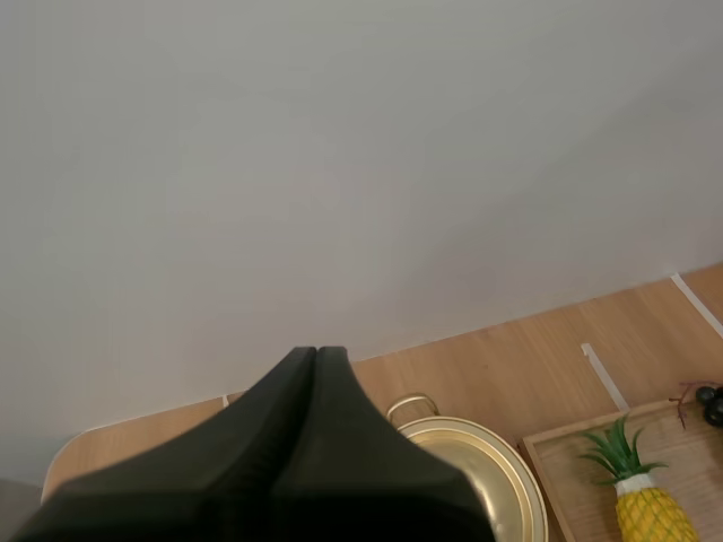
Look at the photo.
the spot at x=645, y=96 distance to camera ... 339 millimeters
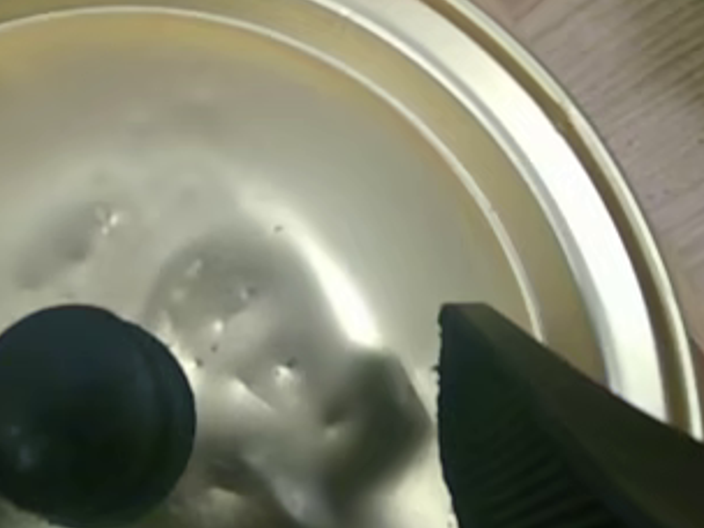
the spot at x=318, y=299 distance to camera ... 133 millimeters
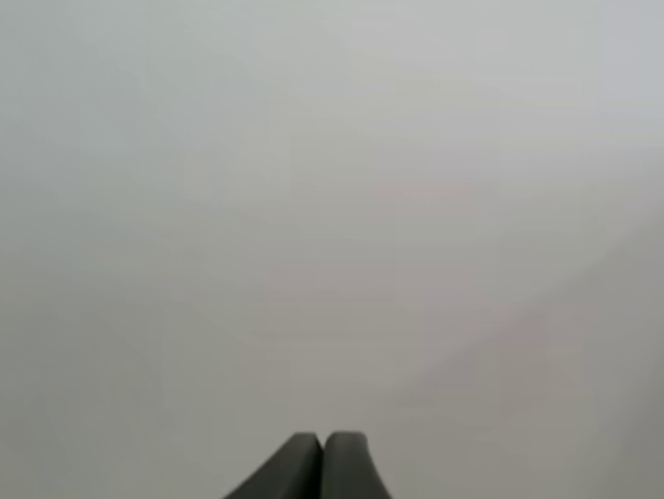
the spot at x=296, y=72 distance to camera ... 427 millimeters
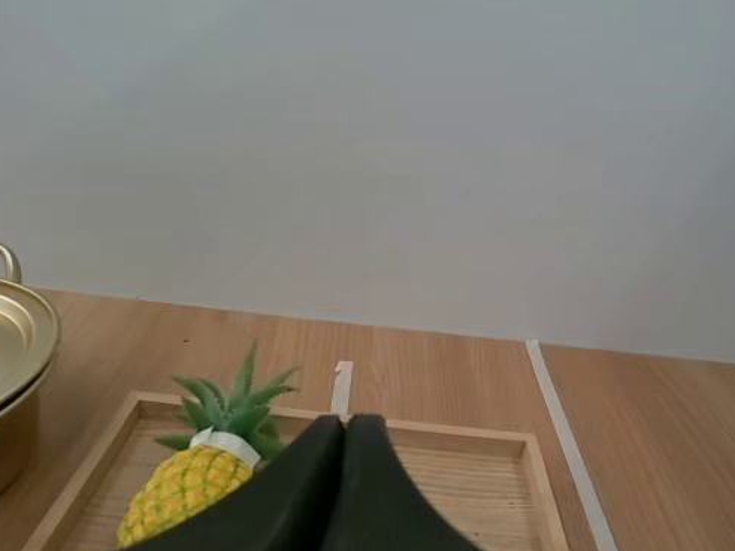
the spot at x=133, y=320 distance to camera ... 490 millimeters
